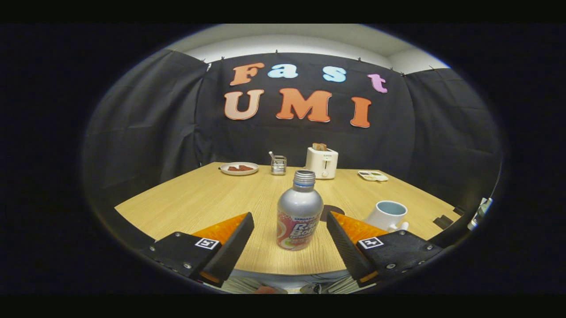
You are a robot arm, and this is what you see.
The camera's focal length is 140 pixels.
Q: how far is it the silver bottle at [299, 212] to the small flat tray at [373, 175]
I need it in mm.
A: 572
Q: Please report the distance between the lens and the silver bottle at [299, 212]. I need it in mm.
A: 128
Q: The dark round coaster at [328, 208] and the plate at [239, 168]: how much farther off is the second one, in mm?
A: 253
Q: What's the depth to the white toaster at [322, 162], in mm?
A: 514
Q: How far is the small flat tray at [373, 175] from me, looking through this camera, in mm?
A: 572
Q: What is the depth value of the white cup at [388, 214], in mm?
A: 155
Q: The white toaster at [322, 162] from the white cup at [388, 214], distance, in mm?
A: 375
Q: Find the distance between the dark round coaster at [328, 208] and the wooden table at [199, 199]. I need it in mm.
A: 327
